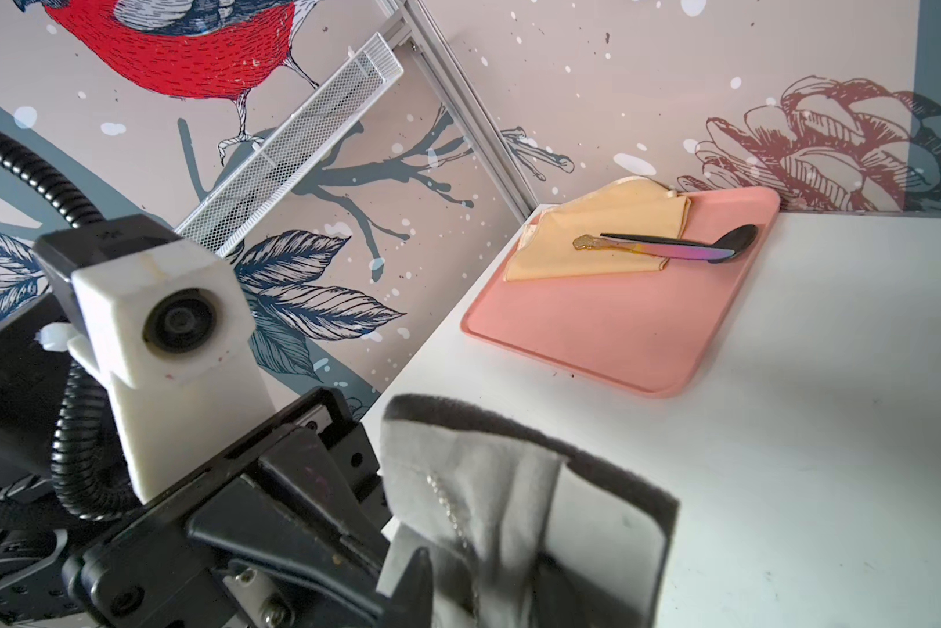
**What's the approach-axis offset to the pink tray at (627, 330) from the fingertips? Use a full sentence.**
Only counting the approach direction, the pink tray is forward of the fingertip plane by 343 mm.

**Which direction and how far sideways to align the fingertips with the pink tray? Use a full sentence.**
The horizontal offset in the image from the tool tip to the pink tray is 165 mm to the right.

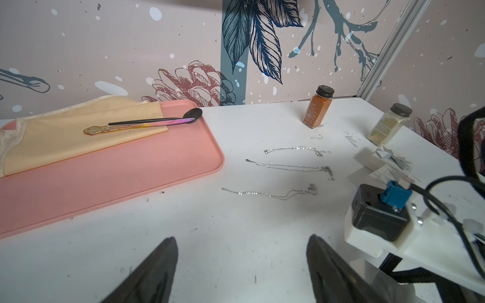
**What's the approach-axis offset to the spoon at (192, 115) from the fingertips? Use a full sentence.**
Only counting the approach direction, the spoon at (192, 115) is forward of the fingertip plane by 365 mm.

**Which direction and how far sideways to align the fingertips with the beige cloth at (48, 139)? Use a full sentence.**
The horizontal offset in the image from the tool tip to the beige cloth is 367 mm to the left.

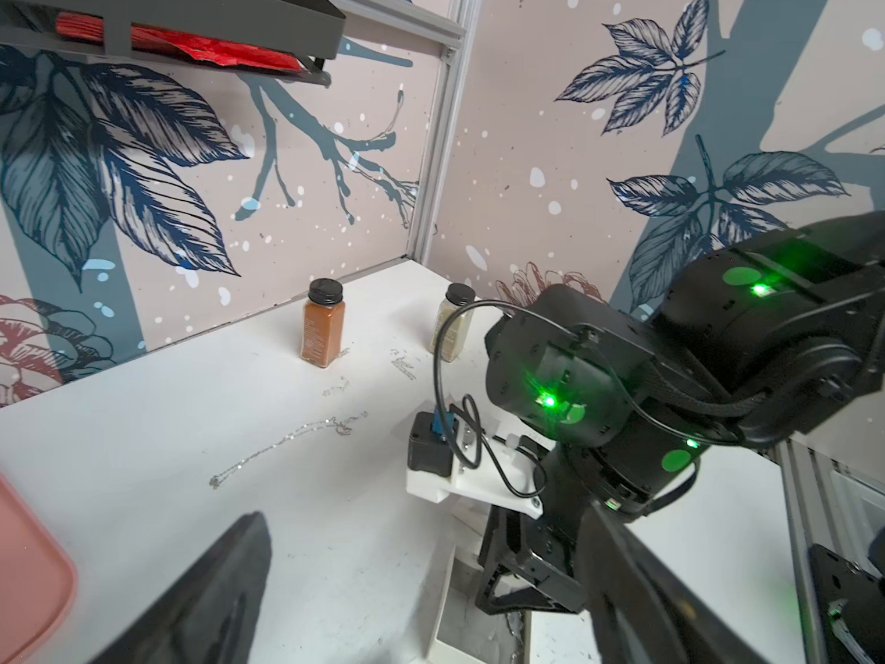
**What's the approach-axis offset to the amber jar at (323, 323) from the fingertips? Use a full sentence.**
Only counting the approach direction, the amber jar at (323, 323) is forward of the fingertip plane by 373 mm.

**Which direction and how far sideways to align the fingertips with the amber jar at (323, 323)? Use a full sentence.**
The horizontal offset in the image from the tool tip to the amber jar at (323, 323) is 127 mm to the left.

